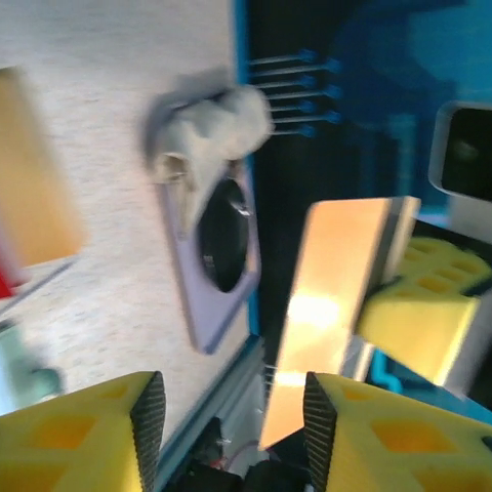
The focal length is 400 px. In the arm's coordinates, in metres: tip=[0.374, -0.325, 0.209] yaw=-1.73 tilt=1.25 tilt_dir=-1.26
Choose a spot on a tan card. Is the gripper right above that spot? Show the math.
Tan card: at (336, 297)
Going straight down, the gripper lands: left of the image
Offset right in the image ≈ 0.045 m
Offset up in the image ≈ 0.016 m
Image right, in the arm's axes = (cos(yaw), sin(yaw)) = (cos(-1.73), sin(-1.73)) = (-0.159, -0.987)
Image up, in the arm's axes = (-sin(yaw), cos(yaw)) = (0.987, -0.159)
Move = offset right × image right + offset up × image up = 0.045 × (-0.159, -0.987) + 0.016 × (0.987, -0.159) = (0.009, -0.047) m
Target = tip + move = (0.374, -0.325) + (0.009, -0.047) = (0.383, -0.372) m
Length of the move = √(0.009² + (-0.047)²) = 0.048 m
Lined up (within 0.02 m)? 0.048 ≥ 0.02, so no
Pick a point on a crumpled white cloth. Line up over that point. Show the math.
Crumpled white cloth: at (209, 128)
Going straight down, the gripper lands: left of the image
Offset right in the image ≈ 0.292 m
Offset up in the image ≈ 0.145 m
Image right, in the arm's axes = (cos(yaw), sin(yaw)) = (cos(-1.73), sin(-1.73)) = (-0.159, -0.987)
Image up, in the arm's axes = (-sin(yaw), cos(yaw)) = (0.987, -0.159)
Move = offset right × image right + offset up × image up = 0.292 × (-0.159, -0.987) + 0.145 × (0.987, -0.159) = (0.097, -0.311) m
Target = tip + move = (0.374, -0.325) + (0.097, -0.311) = (0.471, -0.636) m
Length of the move = √(0.097² + (-0.311)²) = 0.326 m
Lined up before the move (within 0.02 m)? 0.326 ≥ 0.02, so no
